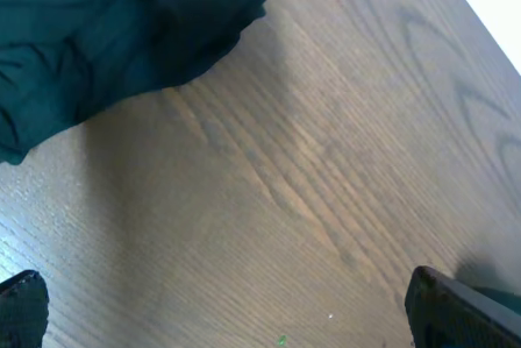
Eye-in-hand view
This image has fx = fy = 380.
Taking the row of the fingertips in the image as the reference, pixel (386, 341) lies below it.
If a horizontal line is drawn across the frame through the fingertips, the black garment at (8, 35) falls above it.
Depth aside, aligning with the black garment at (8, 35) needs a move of 10.9 cm to the left and 4.2 cm up.
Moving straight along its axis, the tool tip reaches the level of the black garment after 13.1 cm.
